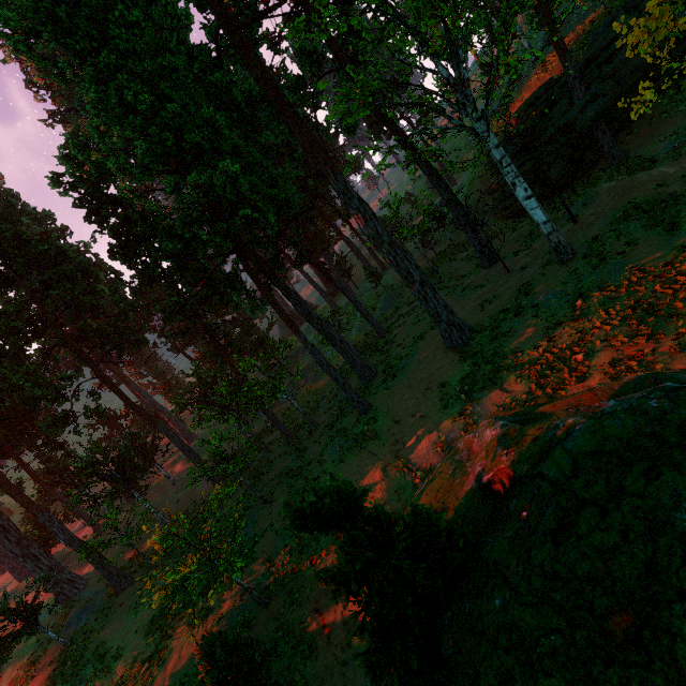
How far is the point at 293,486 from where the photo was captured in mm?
19906

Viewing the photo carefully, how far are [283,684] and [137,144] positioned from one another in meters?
20.6

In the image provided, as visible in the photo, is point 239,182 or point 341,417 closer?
point 239,182

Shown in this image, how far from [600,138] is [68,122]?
6608 centimetres

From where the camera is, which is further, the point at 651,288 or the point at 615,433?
the point at 651,288

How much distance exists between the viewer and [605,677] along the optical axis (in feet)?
11.0

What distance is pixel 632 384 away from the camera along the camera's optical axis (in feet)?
23.9

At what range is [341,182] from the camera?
16.0 meters

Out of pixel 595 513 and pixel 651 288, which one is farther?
pixel 651 288

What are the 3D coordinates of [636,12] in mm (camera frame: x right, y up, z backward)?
(17721, 19989, -20734)

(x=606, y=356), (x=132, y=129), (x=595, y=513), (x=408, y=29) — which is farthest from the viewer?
(x=132, y=129)

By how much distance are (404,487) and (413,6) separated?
17.9 meters

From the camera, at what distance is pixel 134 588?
22812mm

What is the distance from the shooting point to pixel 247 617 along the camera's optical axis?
13.8m

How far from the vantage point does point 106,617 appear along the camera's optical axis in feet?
70.6

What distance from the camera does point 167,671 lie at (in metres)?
14.2

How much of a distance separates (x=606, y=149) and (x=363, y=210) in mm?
19774

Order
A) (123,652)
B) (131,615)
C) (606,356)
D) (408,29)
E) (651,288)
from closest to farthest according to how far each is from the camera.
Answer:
1. (606,356)
2. (651,288)
3. (408,29)
4. (123,652)
5. (131,615)

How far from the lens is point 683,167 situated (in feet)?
57.2

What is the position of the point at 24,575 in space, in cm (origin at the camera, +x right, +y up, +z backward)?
(-3451, -2512, -3712)

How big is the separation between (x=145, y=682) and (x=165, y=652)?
1.06 m

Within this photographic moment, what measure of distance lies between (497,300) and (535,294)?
8.12 ft

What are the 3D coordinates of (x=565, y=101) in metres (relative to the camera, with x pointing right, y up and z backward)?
(15.26, 16.58, -23.53)
